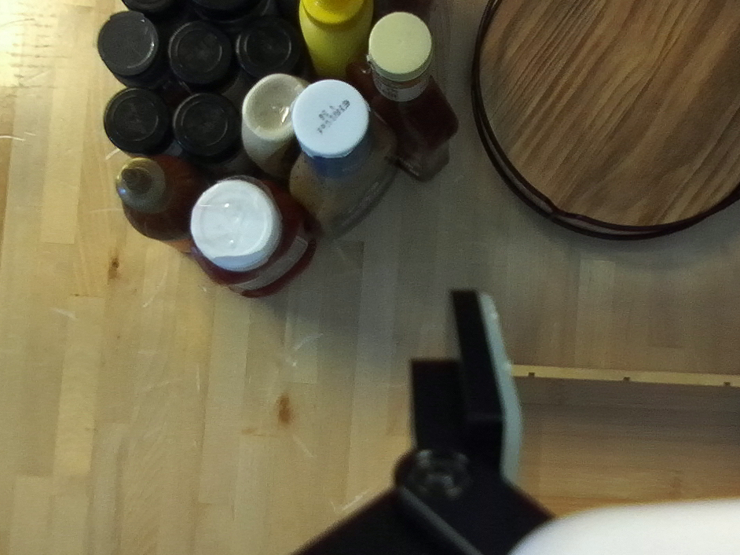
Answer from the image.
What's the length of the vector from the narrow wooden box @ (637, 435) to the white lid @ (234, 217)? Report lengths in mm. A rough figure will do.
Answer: ~347 millimetres
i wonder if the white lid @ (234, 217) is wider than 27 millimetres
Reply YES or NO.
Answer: YES
